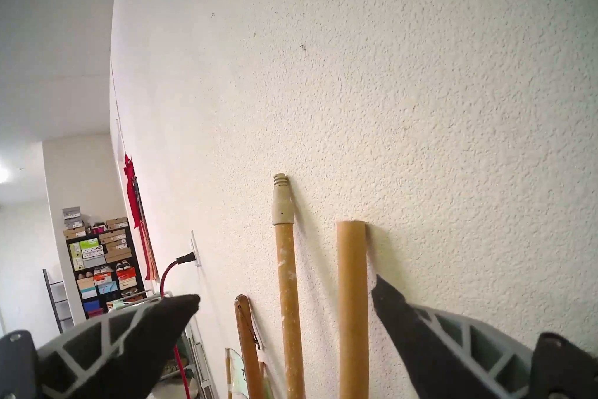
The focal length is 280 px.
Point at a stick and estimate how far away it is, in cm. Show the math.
Pixel: (350, 232)
Opposite edges: (340, 370), (368, 370)
Span in the image = 368 − 340 = 28 px
Actual span ≈ 2.9 cm
Distance = focal length × actual span / span in the image = 280 × 2.9 / 28 = 29.0 cm
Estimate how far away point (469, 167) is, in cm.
20.2
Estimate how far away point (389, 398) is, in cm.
31.7
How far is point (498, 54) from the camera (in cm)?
16.5
